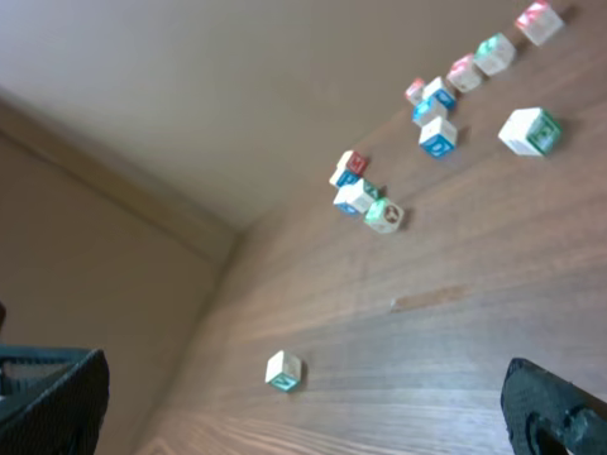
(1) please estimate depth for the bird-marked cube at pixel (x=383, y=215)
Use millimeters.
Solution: The camera sees the bird-marked cube at pixel (x=383, y=215) at a depth of 483 millimeters.
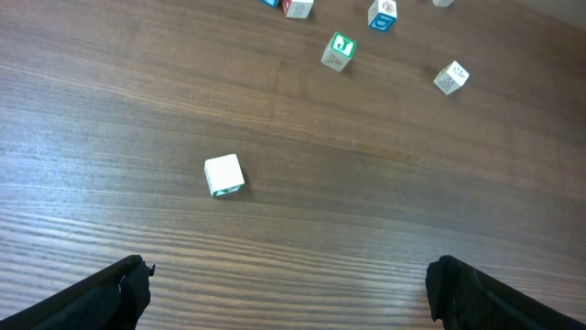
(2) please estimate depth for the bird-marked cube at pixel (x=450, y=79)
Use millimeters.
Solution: The camera sees the bird-marked cube at pixel (x=450, y=79) at a depth of 422 millimeters.
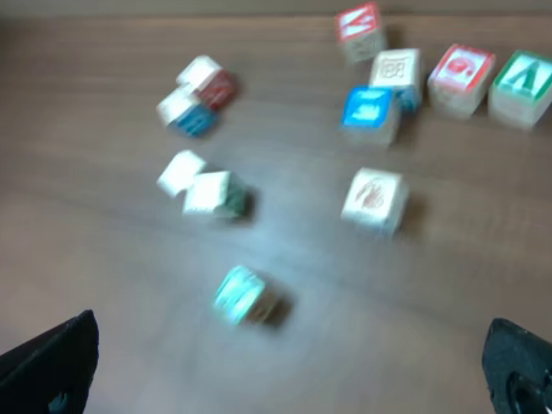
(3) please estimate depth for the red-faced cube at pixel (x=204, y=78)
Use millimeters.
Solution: The camera sees the red-faced cube at pixel (x=204, y=78) at a depth of 367 millimeters.
